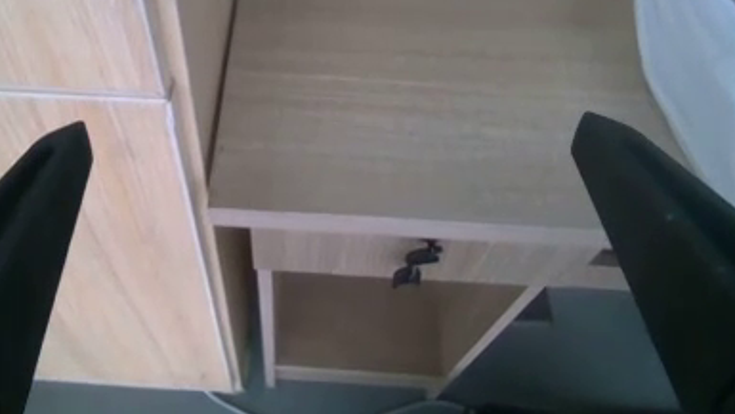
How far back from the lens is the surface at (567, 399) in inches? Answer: 45.7 in
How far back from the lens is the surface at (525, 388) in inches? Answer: 45.6 in
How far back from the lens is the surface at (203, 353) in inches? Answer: 32.4 in
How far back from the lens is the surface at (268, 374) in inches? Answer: 39.5 in
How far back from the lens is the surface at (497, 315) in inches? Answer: 30.4 in
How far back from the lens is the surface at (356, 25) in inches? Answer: 22.2 in
